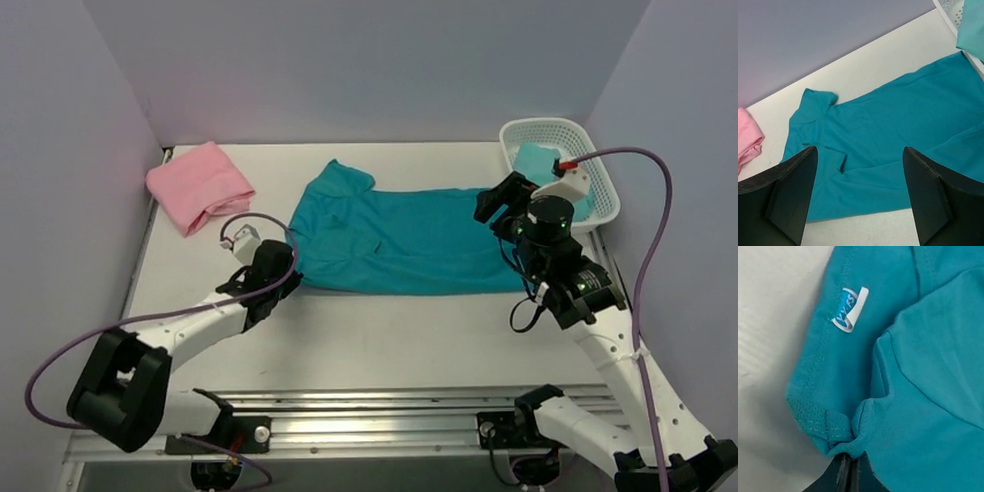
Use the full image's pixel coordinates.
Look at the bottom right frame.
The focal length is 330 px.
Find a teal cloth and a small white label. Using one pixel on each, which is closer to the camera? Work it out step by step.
Teal cloth: pixel (977, 381), depth ≈ 25.8 cm
Small white label: pixel (850, 309), depth ≈ 19.6 cm
Depths: 19.6 < 25.8
Closer: small white label
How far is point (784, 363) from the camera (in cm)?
18.5
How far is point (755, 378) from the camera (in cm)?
17.8
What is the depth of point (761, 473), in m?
0.19
